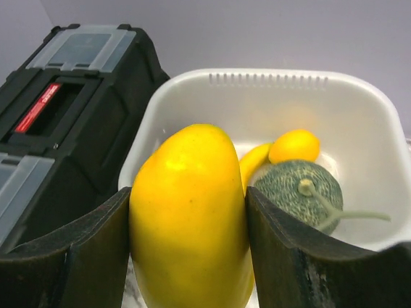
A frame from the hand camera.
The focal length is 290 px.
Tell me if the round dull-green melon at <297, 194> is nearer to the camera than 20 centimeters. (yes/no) No
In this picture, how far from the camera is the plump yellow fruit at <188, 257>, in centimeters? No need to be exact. 11 centimeters
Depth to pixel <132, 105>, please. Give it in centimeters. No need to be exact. 41 centimeters
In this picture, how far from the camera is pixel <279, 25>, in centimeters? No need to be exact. 46 centimeters
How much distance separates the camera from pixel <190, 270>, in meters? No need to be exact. 0.11 meters
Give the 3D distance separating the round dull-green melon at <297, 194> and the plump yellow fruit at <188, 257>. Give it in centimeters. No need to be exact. 27 centimeters
